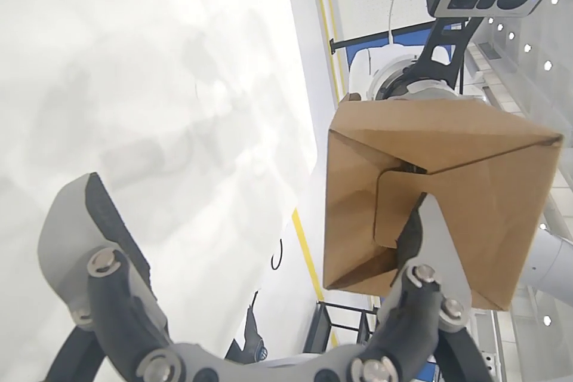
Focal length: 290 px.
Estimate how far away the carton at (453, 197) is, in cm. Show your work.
Physical size ≈ 8.7 cm
Endpoints: (327, 182), (543, 209)
Size in pixels = √((543 − 327)² + (209 − 182)²) = 218 px
Depth = focal length × physical size ÷ size in pixels = 290 × 8.7 ÷ 218 = 11.6 cm
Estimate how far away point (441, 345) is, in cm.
7.4
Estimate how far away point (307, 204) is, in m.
2.361
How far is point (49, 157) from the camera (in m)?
0.179
